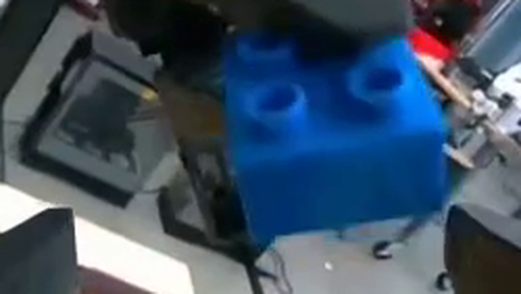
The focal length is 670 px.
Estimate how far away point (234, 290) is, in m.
2.674
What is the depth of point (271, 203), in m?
0.108
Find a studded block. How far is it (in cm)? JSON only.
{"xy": [330, 136], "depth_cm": 10.5}
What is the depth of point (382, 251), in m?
3.922
